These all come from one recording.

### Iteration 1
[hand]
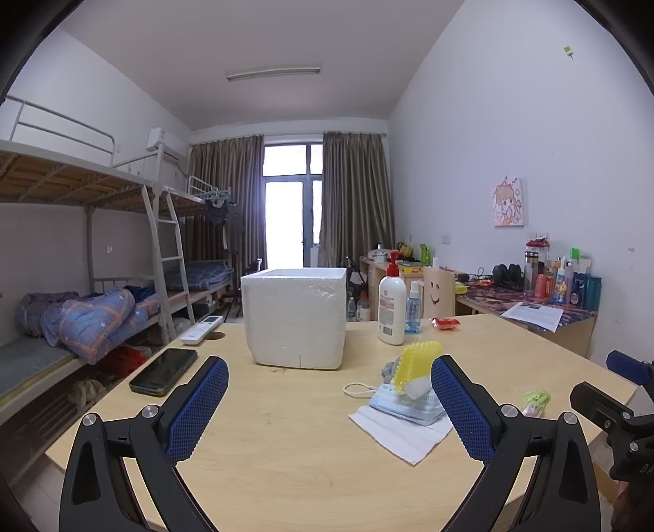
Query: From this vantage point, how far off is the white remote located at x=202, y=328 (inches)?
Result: 22.0 in
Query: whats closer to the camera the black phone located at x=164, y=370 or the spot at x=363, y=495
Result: the spot at x=363, y=495

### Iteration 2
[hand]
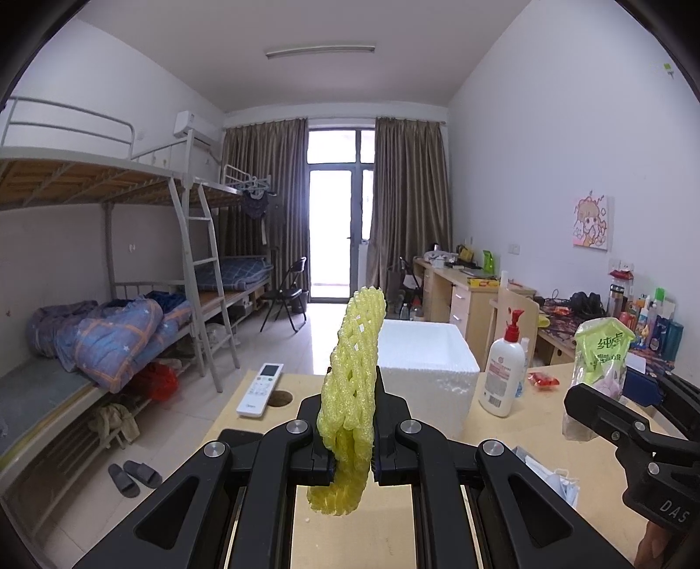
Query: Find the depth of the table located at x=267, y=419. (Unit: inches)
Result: 16.7 in
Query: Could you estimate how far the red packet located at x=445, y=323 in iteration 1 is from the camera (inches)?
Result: 23.2 in

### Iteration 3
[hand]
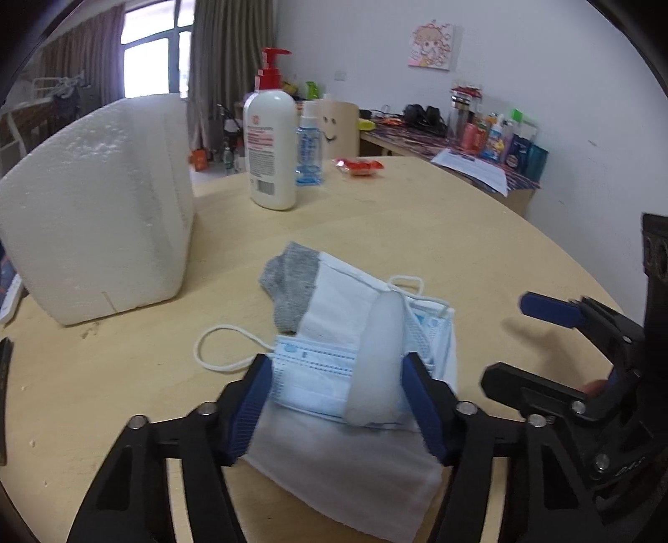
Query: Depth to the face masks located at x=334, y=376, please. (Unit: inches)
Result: 5.3 in
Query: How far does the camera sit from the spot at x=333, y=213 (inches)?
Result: 11.8 in
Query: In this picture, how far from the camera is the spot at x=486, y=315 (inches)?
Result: 7.9 in

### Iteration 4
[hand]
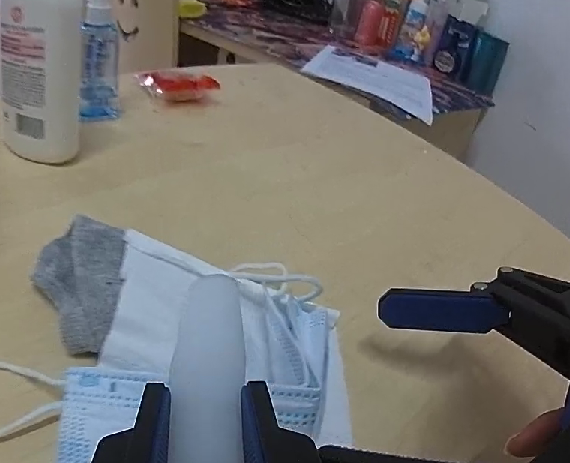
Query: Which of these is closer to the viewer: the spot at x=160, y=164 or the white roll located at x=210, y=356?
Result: the white roll located at x=210, y=356
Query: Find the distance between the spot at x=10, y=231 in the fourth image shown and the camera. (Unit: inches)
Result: 9.3 in
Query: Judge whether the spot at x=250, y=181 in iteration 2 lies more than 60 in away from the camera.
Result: yes
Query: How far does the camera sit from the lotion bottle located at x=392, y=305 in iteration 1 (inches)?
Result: 20.1 in
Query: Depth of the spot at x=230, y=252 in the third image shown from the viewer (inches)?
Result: 9.2 in
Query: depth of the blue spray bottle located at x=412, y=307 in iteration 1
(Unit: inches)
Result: 22.8 in
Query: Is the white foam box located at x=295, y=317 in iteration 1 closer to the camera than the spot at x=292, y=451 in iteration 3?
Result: no
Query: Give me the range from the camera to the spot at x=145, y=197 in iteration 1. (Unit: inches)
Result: 55.0 in
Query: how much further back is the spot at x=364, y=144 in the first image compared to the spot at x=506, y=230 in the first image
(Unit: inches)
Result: 89.3 in
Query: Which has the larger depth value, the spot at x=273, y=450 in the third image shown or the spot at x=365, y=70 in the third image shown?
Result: the spot at x=365, y=70 in the third image shown
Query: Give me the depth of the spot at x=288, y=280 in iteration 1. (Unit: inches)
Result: 15.6 in
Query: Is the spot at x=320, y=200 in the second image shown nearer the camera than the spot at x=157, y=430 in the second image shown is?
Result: no
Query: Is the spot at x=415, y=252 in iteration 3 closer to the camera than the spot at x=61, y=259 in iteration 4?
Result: no
